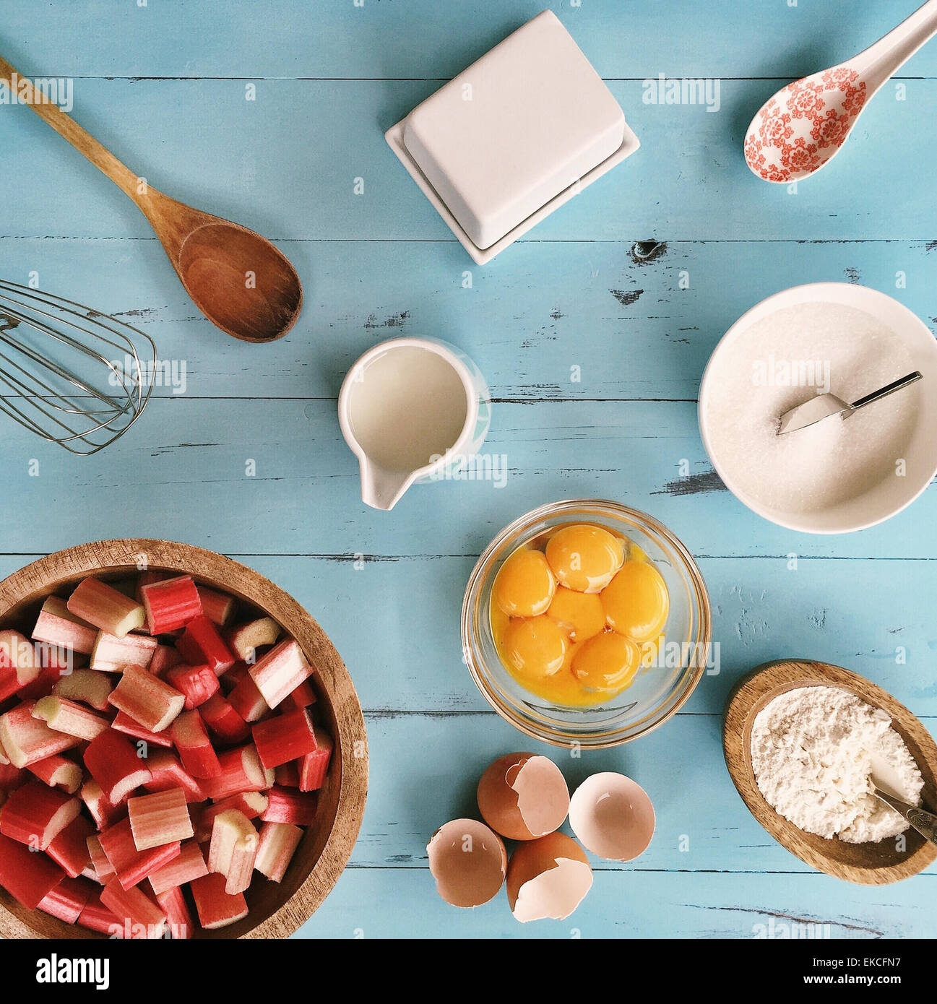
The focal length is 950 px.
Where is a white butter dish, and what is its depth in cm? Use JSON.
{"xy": [512, 136], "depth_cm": 47.6}
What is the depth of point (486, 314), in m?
0.52
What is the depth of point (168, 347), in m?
0.52
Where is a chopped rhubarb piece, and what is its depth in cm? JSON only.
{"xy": [233, 849], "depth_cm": 45.3}
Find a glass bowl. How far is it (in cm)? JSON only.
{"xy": [649, 680], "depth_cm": 49.7}
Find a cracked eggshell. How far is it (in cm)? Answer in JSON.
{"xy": [467, 862], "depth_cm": 49.4}
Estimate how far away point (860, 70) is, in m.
0.50
